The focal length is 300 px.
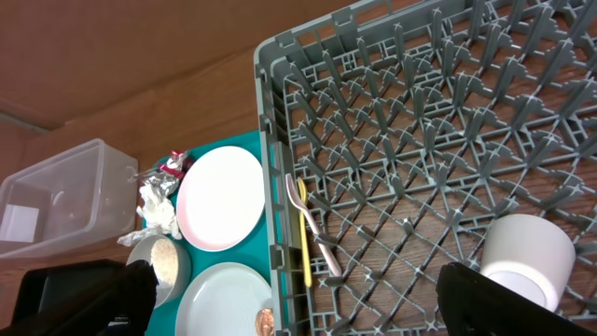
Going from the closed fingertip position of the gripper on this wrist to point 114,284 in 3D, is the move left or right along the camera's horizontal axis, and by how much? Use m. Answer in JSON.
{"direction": "left", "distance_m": 0.045}

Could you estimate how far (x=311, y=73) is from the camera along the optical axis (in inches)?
21.46

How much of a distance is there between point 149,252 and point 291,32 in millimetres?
455

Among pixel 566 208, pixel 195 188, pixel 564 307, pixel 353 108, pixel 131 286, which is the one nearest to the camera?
pixel 131 286

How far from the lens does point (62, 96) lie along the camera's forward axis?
2.472 feet

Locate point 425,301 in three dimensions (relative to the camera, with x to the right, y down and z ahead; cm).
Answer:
(16.0, 16.6, 37.1)

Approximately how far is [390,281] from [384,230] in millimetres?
67

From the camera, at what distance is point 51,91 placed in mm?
733

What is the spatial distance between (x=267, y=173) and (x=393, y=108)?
212 millimetres

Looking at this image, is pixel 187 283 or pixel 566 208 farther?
pixel 187 283

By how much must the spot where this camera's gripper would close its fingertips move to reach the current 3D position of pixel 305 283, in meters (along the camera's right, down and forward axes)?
(0.013, 0.127, 0.324)

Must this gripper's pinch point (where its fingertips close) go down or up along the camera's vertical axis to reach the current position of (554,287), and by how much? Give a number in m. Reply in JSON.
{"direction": "down", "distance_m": 0.065}

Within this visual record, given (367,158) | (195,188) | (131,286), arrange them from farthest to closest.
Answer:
(195,188), (367,158), (131,286)

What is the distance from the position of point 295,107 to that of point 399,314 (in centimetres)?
35.5

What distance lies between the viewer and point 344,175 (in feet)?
1.516

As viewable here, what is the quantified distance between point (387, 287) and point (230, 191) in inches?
11.76

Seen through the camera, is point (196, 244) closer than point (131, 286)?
No

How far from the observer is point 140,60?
0.663m

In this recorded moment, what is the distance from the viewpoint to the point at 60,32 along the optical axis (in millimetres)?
579

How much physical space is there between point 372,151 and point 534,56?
245 millimetres

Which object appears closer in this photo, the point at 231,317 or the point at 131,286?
the point at 131,286

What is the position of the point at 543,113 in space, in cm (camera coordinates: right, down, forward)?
(30.9, -6.6, 37.4)

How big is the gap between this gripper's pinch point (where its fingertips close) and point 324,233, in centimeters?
31.2

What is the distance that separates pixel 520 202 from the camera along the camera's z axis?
1.192 feet

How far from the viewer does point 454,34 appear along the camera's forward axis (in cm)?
45.4

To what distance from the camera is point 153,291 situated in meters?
0.095

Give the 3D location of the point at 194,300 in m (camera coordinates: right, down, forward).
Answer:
(-0.167, 0.220, 0.495)
